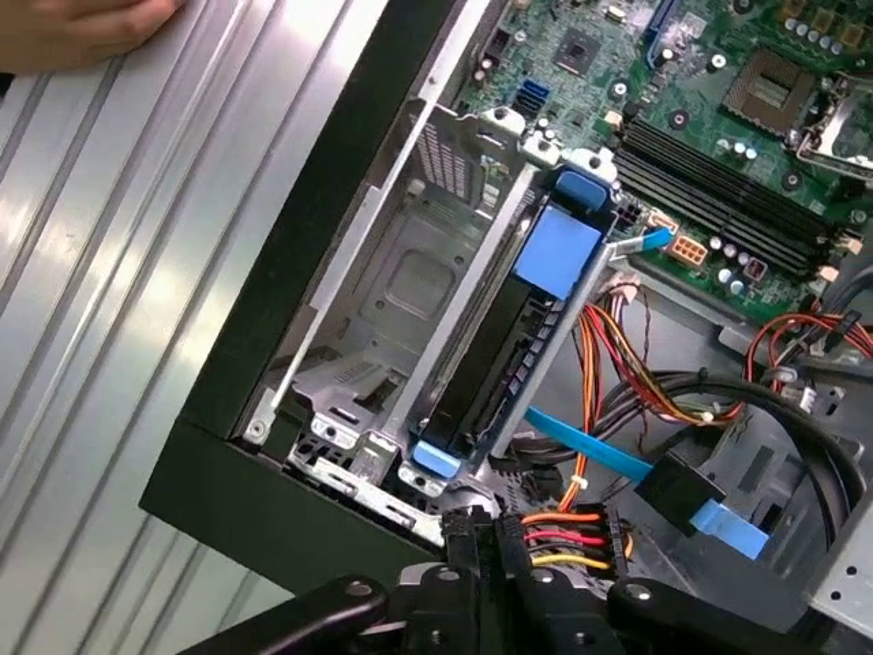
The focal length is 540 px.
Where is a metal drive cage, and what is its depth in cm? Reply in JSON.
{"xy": [411, 273], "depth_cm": 34.6}
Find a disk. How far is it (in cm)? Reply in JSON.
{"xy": [498, 360], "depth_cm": 19.3}
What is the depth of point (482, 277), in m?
0.196
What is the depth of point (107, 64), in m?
0.353
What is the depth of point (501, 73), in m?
0.323
